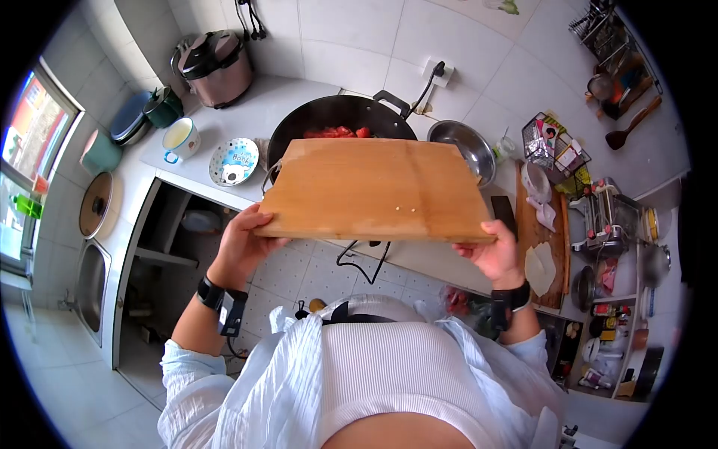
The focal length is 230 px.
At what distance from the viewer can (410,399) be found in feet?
0.561

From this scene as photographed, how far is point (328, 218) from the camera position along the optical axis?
1.018 feet

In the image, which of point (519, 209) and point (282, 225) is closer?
point (282, 225)

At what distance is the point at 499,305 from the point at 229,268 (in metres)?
0.384

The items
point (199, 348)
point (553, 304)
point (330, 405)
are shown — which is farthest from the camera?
point (553, 304)

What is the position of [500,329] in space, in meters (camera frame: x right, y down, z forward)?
(0.238, 0.152, 0.271)

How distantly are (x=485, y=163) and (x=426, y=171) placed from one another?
48.4cm

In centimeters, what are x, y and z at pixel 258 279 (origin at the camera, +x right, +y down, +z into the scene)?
(-52.4, 28.9, 127.3)

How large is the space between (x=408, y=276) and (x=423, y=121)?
88.0 cm

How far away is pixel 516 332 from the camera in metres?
0.268

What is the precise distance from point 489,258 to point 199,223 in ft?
4.558

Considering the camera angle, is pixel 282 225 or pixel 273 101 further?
pixel 273 101

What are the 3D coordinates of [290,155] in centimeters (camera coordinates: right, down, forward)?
(-10.8, -14.4, 41.8)

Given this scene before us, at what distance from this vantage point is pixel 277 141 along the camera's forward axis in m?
0.468

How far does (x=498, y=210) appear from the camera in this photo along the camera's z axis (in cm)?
69.9

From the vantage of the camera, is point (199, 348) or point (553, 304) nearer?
point (199, 348)

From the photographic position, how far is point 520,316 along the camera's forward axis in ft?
0.881

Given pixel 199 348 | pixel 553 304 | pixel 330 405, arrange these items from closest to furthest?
pixel 330 405, pixel 199 348, pixel 553 304

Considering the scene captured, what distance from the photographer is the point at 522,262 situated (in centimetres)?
64.0

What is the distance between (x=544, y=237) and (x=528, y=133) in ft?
1.336

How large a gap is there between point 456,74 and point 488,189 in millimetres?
416

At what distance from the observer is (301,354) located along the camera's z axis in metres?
0.224

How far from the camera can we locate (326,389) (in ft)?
0.592
